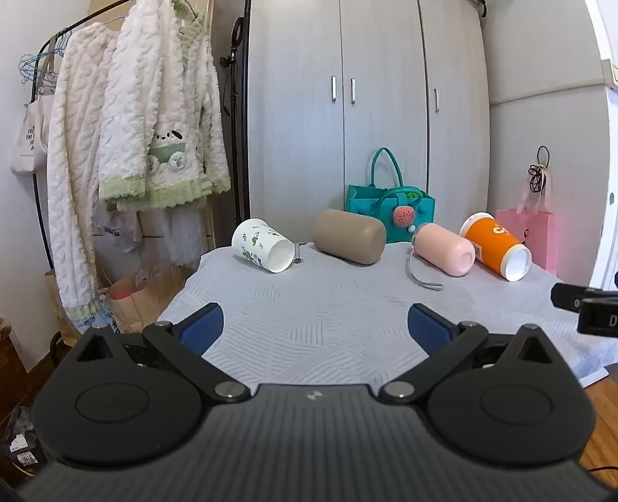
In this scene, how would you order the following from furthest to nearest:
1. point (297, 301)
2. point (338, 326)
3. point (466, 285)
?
point (466, 285), point (297, 301), point (338, 326)

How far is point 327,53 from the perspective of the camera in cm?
89.9

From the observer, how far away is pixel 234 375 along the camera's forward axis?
211mm

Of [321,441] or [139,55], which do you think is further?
[139,55]

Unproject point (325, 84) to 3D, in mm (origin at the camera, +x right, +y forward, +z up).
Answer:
(46, 935, 554)

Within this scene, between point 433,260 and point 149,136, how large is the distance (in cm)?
64.4

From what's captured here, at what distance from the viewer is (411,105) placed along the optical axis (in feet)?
3.26

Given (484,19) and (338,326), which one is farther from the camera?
(484,19)

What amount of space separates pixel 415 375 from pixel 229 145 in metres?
1.25

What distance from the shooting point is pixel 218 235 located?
4.007 ft

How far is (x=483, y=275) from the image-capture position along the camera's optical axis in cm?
39.9

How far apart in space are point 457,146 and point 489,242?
83.2 centimetres

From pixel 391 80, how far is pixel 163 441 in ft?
3.83

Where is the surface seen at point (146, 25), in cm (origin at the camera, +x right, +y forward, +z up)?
(-40.0, 46.4, 51.7)

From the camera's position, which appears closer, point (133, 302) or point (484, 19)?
point (133, 302)

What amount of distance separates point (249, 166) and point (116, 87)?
561 millimetres

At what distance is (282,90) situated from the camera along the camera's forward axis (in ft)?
3.02

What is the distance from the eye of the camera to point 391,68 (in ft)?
3.10

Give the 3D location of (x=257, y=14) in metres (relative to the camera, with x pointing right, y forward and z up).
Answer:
(-0.203, 0.809, 0.822)

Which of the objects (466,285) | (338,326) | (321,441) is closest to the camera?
(321,441)

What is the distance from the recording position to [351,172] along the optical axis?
3.403 ft

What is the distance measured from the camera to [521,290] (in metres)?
0.34

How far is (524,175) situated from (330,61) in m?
0.88
